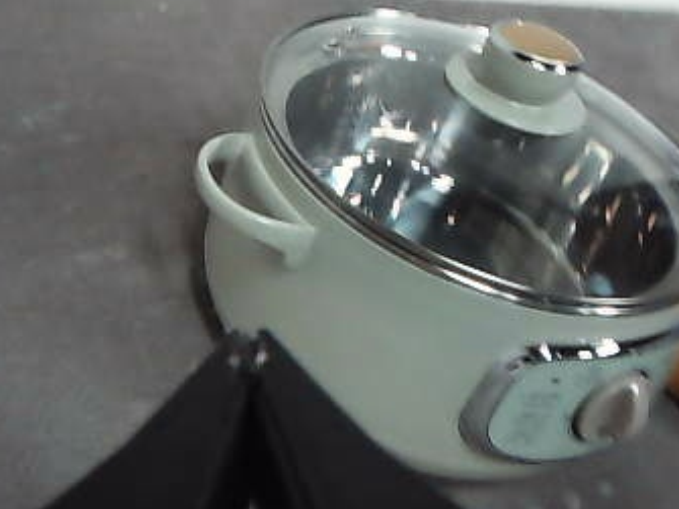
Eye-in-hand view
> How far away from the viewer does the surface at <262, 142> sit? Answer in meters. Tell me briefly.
0.420 m or so.
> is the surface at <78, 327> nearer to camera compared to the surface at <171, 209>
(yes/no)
Yes.
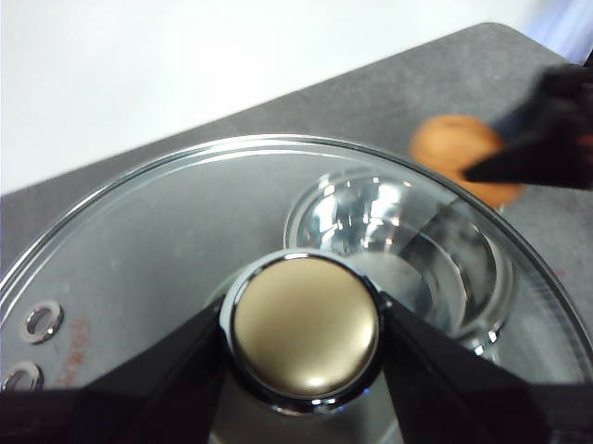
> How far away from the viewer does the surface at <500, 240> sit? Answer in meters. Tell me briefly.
0.185 m or so.
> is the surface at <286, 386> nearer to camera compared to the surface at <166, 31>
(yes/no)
Yes.
